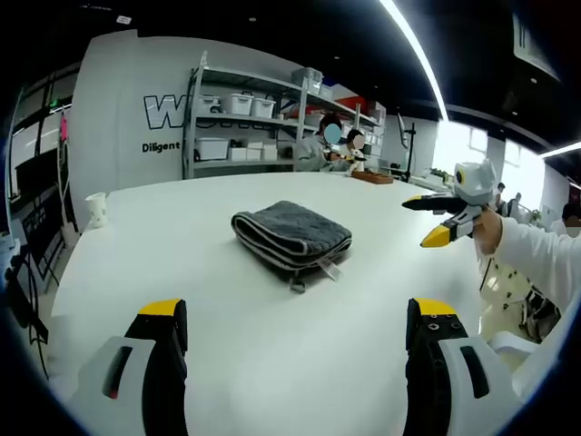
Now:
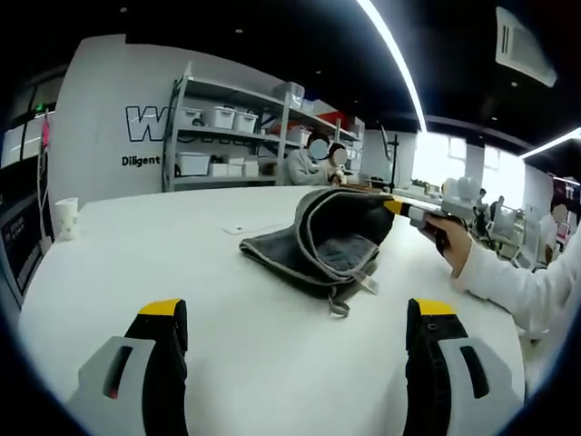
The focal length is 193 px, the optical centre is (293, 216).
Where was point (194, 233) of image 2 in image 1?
[204, 219]
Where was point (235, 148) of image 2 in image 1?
[254, 132]
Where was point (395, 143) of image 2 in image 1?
[412, 132]
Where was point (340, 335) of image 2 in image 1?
[292, 304]
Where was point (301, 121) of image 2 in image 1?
[321, 105]
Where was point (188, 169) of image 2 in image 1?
[207, 153]
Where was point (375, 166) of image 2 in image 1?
[396, 153]
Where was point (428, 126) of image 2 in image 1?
[450, 115]
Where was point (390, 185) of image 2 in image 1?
[406, 174]
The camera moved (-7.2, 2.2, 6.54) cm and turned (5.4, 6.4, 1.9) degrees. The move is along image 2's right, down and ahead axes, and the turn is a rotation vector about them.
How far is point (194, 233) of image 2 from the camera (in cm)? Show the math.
In image 1: (204, 219)
Lens distortion: too large to triangulate
Depth ≈ 37.4 cm
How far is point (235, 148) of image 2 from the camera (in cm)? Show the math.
In image 1: (254, 132)
Lens distortion: too large to triangulate
Depth ≈ 277.5 cm
